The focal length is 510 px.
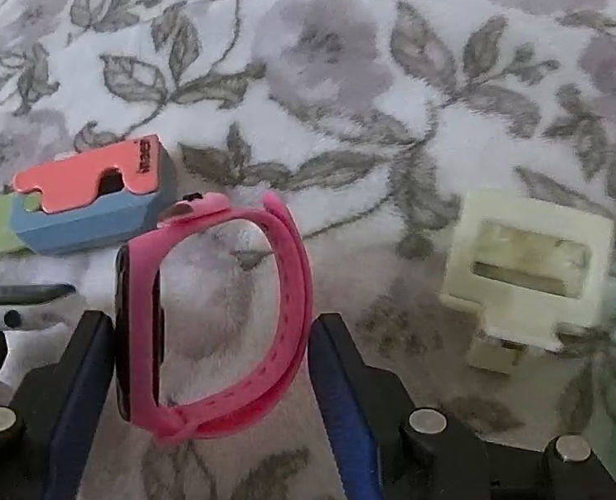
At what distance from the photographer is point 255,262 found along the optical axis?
0.18 m

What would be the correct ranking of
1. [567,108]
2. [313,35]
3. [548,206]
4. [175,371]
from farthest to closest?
[313,35] > [567,108] > [175,371] > [548,206]

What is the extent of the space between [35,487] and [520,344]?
0.13 metres

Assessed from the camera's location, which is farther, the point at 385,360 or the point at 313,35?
the point at 313,35

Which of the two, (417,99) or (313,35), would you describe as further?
(313,35)

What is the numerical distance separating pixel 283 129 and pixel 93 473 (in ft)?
0.51

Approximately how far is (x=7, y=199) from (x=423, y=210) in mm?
175

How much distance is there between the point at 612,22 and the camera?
211 millimetres

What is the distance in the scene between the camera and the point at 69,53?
254mm

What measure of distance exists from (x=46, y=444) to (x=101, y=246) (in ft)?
0.46

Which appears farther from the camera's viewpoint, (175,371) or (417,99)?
(417,99)

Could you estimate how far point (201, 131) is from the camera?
21.4 cm

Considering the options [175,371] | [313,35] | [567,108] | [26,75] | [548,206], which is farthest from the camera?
[26,75]

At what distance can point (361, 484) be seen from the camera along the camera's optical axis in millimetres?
77

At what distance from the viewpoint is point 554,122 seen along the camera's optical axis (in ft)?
0.63

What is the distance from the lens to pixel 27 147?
8.97 inches

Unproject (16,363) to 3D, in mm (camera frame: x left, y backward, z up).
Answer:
(113, -175, -49)

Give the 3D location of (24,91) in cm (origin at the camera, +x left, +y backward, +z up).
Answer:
(15.9, -24.7, 8.9)

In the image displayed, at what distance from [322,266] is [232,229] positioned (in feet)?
0.12

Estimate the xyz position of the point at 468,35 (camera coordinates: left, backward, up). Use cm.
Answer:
(-7.8, -21.4, 9.5)

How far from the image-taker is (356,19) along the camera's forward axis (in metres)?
0.22

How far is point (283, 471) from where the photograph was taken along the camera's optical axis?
0.499ft

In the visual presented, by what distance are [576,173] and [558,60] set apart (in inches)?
2.33
